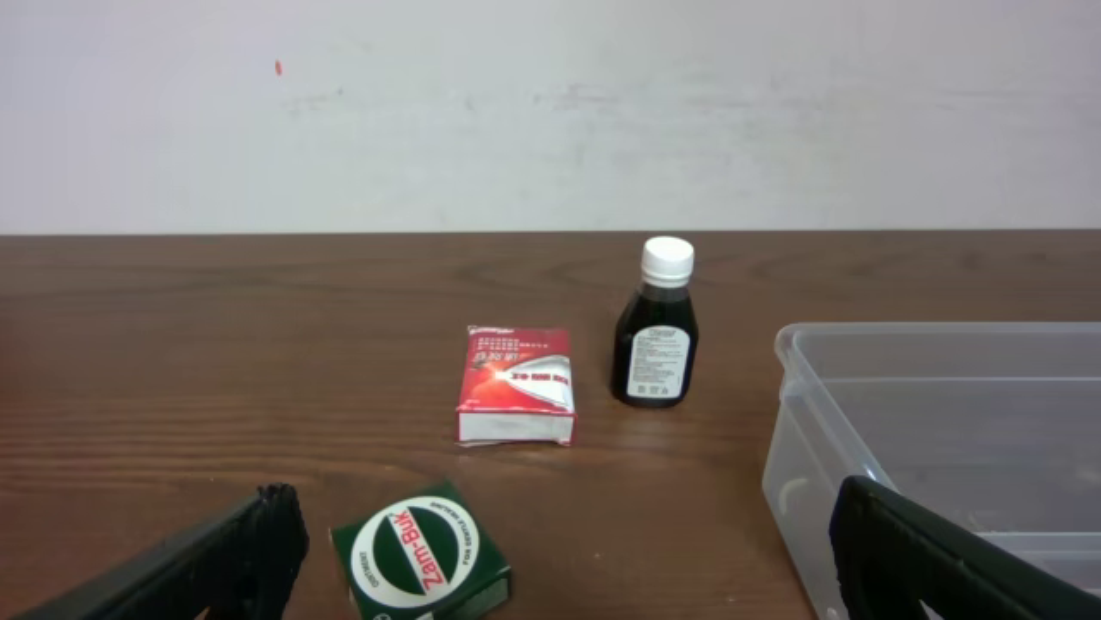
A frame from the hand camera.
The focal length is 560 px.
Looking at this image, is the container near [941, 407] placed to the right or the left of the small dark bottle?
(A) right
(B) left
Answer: A
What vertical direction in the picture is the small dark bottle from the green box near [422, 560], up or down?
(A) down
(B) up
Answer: B
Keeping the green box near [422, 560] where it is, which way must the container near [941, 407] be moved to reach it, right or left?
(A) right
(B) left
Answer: B
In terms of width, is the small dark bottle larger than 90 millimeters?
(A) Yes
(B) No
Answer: B
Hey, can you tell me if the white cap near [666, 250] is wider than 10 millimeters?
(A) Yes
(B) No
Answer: A
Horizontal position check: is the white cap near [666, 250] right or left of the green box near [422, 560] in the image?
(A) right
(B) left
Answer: A
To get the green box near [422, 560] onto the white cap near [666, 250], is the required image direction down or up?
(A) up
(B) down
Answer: A
